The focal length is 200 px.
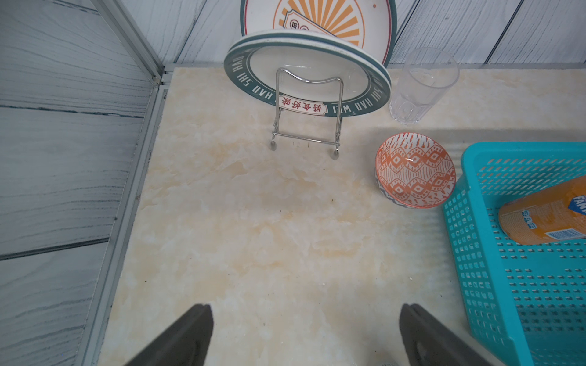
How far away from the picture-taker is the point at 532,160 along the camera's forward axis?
10.52 inches

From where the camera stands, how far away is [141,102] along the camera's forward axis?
0.431m

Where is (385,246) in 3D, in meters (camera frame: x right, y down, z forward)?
(0.130, 0.075, 0.314)

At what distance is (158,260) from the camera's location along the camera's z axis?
0.994ft

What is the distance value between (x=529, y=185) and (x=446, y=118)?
0.164 metres

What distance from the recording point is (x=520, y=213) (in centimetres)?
28.9

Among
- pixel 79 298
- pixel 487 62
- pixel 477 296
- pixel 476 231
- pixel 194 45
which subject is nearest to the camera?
pixel 476 231

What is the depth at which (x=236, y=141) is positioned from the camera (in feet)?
1.219

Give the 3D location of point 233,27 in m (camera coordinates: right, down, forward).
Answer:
(-0.129, -0.301, 0.397)

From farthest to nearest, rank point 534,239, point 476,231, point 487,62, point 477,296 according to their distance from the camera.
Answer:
1. point 487,62
2. point 534,239
3. point 477,296
4. point 476,231

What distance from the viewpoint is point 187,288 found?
291mm

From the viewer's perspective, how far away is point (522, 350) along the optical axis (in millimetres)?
183

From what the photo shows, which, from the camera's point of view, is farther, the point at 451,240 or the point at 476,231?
the point at 451,240

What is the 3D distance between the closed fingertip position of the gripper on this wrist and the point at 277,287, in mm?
214

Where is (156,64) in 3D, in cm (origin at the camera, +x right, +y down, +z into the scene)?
(-30.8, -26.0, 43.9)

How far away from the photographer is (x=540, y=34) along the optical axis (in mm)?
405

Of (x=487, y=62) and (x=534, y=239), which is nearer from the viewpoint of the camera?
(x=534, y=239)

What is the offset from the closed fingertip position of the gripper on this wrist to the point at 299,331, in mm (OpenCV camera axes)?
(-1, 123, 180)

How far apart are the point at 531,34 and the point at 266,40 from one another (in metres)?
0.566

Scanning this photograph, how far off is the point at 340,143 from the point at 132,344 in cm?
41.3

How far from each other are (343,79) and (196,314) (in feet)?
0.847

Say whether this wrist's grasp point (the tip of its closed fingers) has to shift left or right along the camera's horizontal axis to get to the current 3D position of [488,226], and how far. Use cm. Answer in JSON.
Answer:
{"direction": "right", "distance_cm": 20.3}

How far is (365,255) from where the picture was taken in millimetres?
309

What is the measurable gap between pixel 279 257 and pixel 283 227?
0.042m

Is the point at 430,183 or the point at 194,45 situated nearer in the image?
the point at 430,183

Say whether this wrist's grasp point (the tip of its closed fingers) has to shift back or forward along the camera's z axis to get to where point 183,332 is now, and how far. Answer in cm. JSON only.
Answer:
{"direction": "back", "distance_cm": 2.2}

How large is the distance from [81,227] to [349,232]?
407 mm
